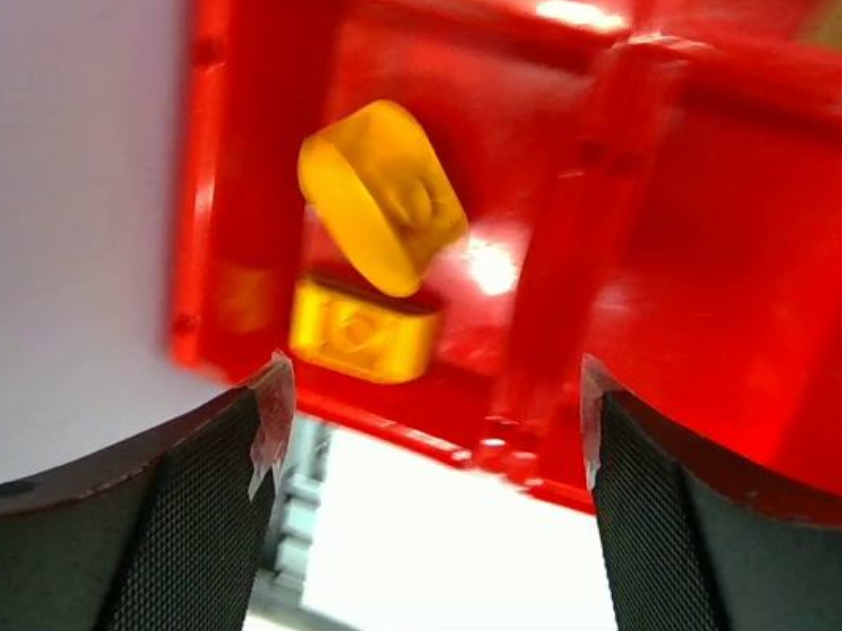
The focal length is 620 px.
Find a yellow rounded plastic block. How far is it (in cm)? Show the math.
Position in the image: (377, 186)
Opposite edges: (340, 121), (425, 270)
Size in pixels = √((425 − 340)² + (270 − 121)²) = 172 px
True size ≈ 6.0 cm
Distance from the camera = focal length × true size ÷ size in pixels = 620 × 6.0 ÷ 172 = 21.6 cm
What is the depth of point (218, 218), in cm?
20.0
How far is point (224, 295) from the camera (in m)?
0.22
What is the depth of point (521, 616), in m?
0.33
